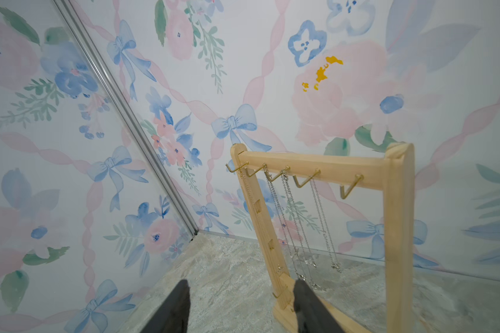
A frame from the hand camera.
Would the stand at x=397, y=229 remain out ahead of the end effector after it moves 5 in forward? Nope
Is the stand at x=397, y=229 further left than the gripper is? Nope
